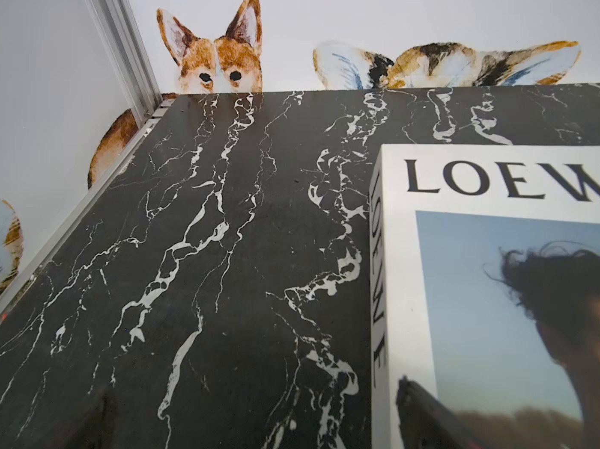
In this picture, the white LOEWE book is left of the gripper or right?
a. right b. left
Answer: a. right
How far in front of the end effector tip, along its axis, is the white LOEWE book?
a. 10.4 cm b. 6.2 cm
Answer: b. 6.2 cm
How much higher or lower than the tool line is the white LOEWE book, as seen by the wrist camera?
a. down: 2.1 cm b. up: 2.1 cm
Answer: b. up: 2.1 cm
